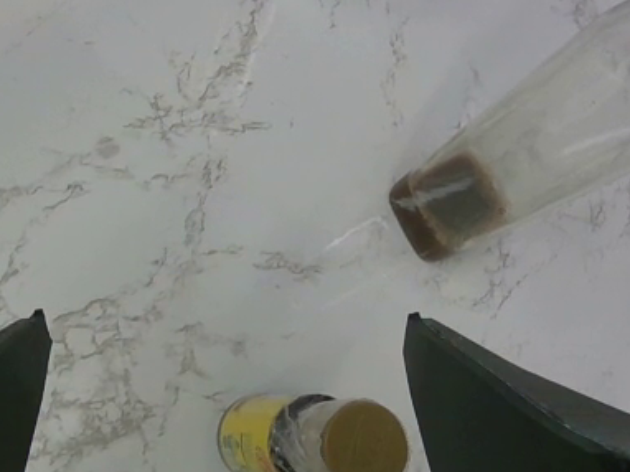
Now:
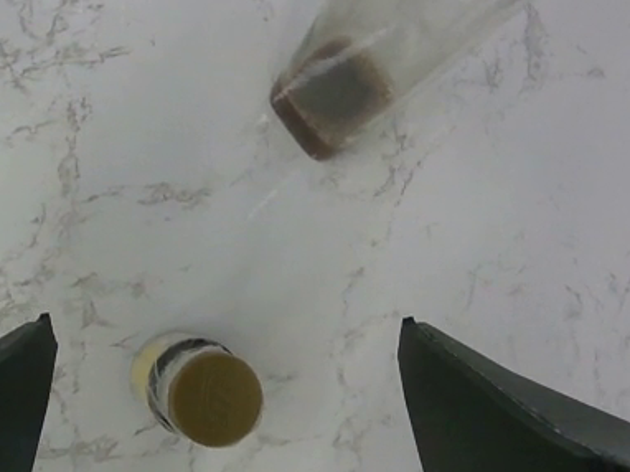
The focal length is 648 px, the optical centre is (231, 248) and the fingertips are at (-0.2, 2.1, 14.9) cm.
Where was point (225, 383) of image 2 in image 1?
[376, 433]
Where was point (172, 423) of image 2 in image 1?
[302, 468]
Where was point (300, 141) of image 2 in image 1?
[412, 239]
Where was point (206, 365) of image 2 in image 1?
[361, 411]
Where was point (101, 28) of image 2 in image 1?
[247, 103]
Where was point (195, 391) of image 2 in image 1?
[348, 435]
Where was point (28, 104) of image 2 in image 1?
[170, 156]
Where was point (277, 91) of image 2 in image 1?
[399, 189]
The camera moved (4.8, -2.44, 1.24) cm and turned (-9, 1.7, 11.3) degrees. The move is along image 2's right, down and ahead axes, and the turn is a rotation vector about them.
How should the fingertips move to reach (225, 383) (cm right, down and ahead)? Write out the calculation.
In image 1: (376, 433)
Lens distortion: small
Without the rotation = (376, 433) rotated by (9, -1.7, -11.3) degrees = (375, 298)
Disparity in x = 375 − 225 = 150 px
Pixels from centre = 375 − 231 = 144 px
Depth = (focal length × move right − pixels from centre × move ahead) ÷ disparity = (648 × 4.8 − 144 × 1.24) ÷ 150 = (3110.4 − 178.56) ÷ 150 = 2931.84 ÷ 150 = 19.5 cm
Right of the camera = (x − centre x) × depth ÷ focal length = (225 − 231) × 19.5 ÷ 648 = -0.2 cm
Down from the camera = (y − centre y) × depth ÷ focal length = (383 − 248) × 19.5 ÷ 648 = 4.1 cm
From the fingertips = (right, down, depth) − fingertips = (-0.2, 4.1, 19.5) − (-0.2, 2.1, 14.9) = (0.0, 2.0, 4.6) cm
Between the fingers? no
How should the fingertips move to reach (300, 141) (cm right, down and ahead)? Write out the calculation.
In image 1: (412, 239)
Lens distortion: small
Without the rotation = (412, 239) rotated by (9, -1.7, -11.3) degrees = (379, 103)
Disparity in x = 379 − 300 = 79 px
Pixels from centre = 379 − 231 = 148 px
Depth = (focal length × move right − pixels from centre × move ahead) ÷ disparity = (648 × 4.8 − 148 × 1.24) ÷ 79 = (3110.4 − 183.52) ÷ 79 = 2926.88 ÷ 79 = 37.0 cm
Right of the camera = (x − centre x) × depth ÷ focal length = (300 − 231) × 37.0 ÷ 648 = 3.9 cm
Down from the camera = (y − centre y) × depth ÷ focal length = (141 − 248) × 37.0 ÷ 648 = -6.1 cm
From the fingertips = (right, down, depth) − fingertips = (3.9, -6.1, 37.0) − (-0.2, 2.1, 14.9) = (4.1, -8.2, 22.1) cm
Between the fingers? no
